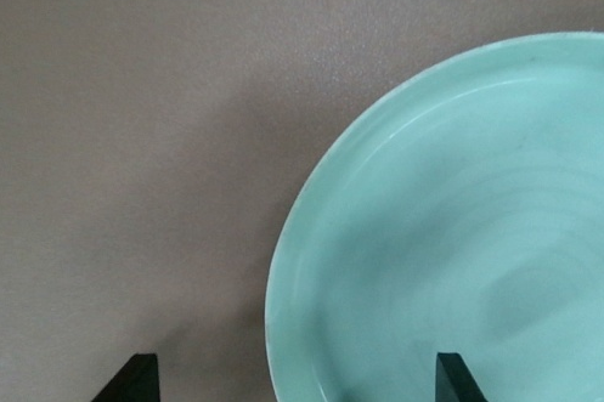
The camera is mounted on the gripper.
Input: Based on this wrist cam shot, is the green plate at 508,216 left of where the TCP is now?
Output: No.
